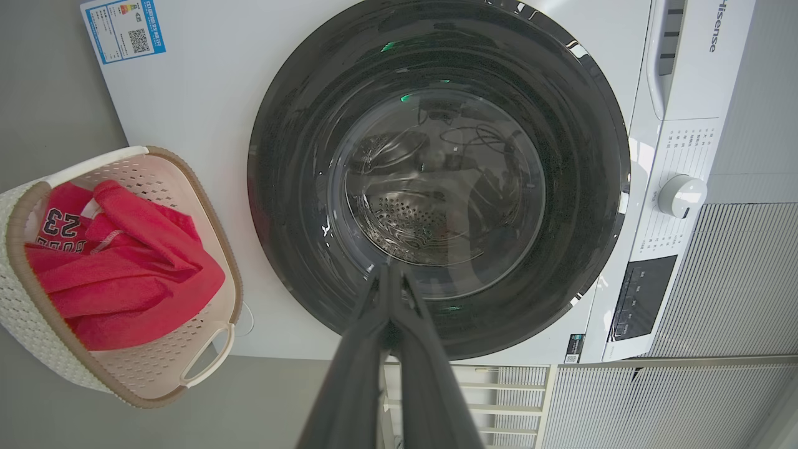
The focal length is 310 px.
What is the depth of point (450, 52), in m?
0.32
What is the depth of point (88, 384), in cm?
27.5
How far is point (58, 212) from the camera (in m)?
0.32
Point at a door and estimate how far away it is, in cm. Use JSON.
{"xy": [437, 181], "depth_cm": 41.9}
